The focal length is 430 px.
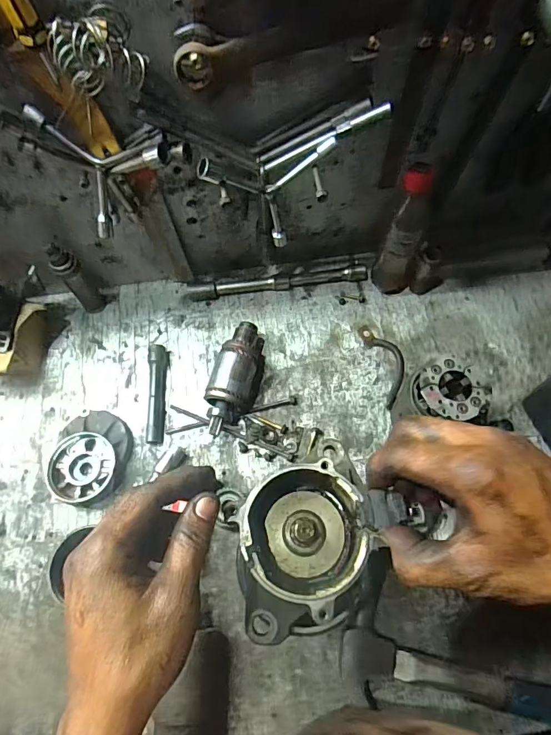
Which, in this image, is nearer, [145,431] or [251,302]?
[145,431]

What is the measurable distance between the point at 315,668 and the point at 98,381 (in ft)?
1.40

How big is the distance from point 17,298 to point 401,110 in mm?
495

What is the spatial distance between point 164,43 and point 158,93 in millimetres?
38

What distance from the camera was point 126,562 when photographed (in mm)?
243

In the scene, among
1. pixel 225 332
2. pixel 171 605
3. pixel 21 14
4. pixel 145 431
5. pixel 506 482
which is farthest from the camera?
pixel 225 332

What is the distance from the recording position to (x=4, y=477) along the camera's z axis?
21.10 inches

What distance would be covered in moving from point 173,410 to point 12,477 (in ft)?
0.69

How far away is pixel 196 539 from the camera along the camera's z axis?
26.7 centimetres

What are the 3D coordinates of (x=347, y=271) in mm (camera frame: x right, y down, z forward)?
(104, -137, 621)

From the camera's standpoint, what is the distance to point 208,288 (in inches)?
24.38

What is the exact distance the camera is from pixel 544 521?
0.21 meters

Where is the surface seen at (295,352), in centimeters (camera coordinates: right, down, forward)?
(2.8, -2.1, 59.0)

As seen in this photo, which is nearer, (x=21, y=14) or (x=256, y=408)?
(x=21, y=14)

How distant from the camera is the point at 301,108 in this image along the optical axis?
0.41m

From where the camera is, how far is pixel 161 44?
355 millimetres

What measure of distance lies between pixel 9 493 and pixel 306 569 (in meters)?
0.41

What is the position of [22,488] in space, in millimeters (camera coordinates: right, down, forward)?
(-309, 148, 529)

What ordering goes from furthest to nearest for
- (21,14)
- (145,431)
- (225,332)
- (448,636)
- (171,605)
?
1. (225,332)
2. (145,431)
3. (448,636)
4. (21,14)
5. (171,605)

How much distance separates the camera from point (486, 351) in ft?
1.91

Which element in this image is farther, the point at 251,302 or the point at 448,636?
the point at 251,302

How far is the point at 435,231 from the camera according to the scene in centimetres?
57.1

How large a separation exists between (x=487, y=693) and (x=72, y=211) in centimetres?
66.9
